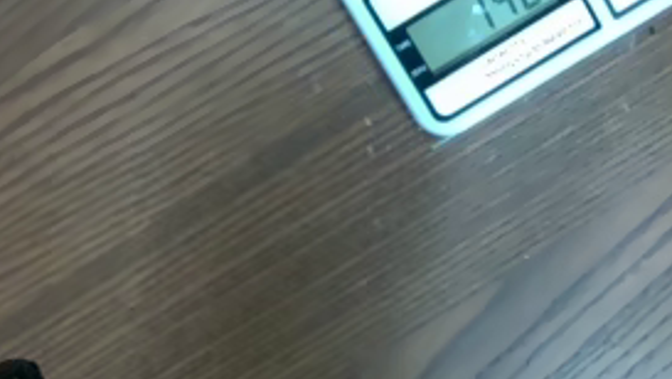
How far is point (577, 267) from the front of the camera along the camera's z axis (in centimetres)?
30.8

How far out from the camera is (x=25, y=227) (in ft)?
1.051

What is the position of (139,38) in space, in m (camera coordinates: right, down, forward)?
(-0.071, -0.056, 0.304)

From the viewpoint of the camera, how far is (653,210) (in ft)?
0.989

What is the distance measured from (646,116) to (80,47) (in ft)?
0.703

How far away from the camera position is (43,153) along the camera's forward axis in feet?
1.032

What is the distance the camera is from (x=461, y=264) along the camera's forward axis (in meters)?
0.311

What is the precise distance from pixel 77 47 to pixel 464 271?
6.58 inches

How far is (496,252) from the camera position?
309mm

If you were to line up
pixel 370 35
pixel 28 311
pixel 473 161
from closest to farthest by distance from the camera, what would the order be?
pixel 370 35 < pixel 473 161 < pixel 28 311

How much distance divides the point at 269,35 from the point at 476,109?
82 millimetres

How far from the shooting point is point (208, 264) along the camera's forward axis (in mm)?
318

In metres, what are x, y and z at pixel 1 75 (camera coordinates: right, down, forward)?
(-0.121, -0.043, 0.310)

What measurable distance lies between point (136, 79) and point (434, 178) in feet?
0.383

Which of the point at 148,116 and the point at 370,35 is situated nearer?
the point at 370,35

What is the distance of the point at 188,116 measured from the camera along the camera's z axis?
30.8 centimetres

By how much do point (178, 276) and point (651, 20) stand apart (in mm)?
205

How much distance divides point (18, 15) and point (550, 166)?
205 millimetres

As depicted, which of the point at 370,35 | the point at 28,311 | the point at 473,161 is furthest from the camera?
the point at 28,311

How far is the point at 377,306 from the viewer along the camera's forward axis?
317 mm

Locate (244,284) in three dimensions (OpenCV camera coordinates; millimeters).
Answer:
(-33, 36, 319)

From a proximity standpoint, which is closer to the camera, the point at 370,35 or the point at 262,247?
the point at 370,35

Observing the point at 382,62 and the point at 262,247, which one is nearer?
the point at 382,62
